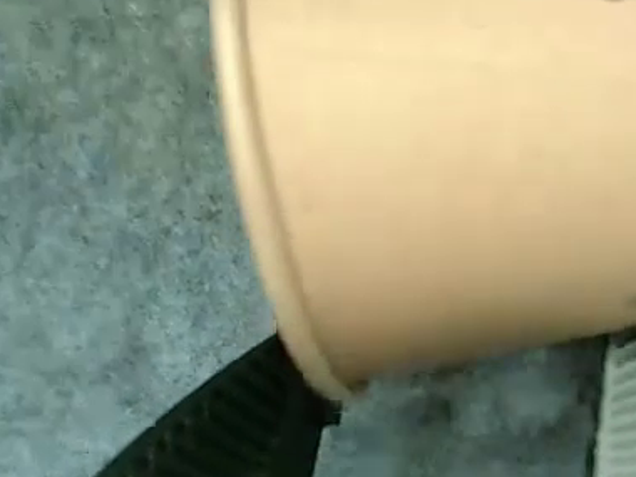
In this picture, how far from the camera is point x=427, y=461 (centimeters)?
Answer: ~14.7 cm
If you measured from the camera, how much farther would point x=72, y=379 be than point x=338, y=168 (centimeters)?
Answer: ~8.7 cm
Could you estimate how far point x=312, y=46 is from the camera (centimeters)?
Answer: ~8.4 cm
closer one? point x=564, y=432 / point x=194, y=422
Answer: Point x=194, y=422
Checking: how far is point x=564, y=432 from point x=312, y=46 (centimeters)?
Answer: ~9.1 cm
